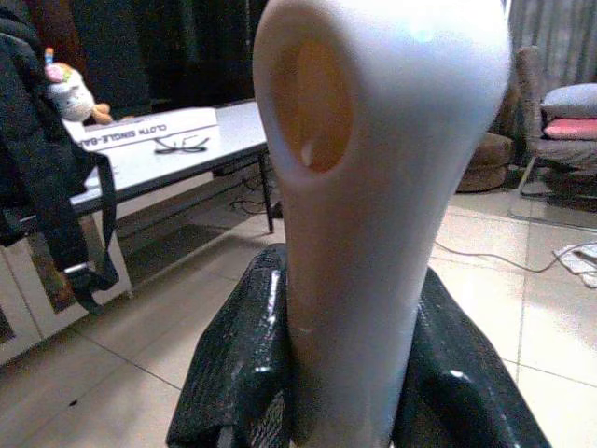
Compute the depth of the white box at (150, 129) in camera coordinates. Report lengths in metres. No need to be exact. The camera is 0.94 m from the white box at (150, 129).
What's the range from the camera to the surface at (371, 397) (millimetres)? That's 62 mm.
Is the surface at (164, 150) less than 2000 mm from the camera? Yep.
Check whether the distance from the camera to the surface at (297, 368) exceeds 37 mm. Yep.
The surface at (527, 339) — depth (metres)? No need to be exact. Its depth is about 1.00 m.
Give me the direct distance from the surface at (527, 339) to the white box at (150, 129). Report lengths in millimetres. 1111 mm
